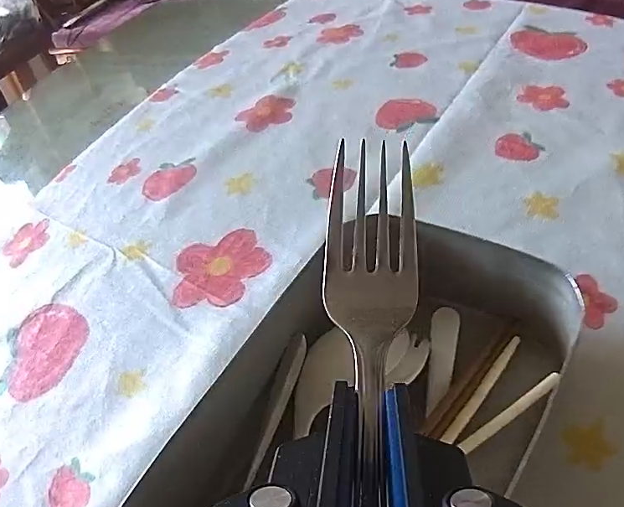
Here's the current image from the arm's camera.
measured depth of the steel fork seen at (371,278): 5.8 inches
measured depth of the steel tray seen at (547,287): 8.2 inches
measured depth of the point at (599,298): 9.7 inches
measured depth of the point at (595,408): 8.1 inches
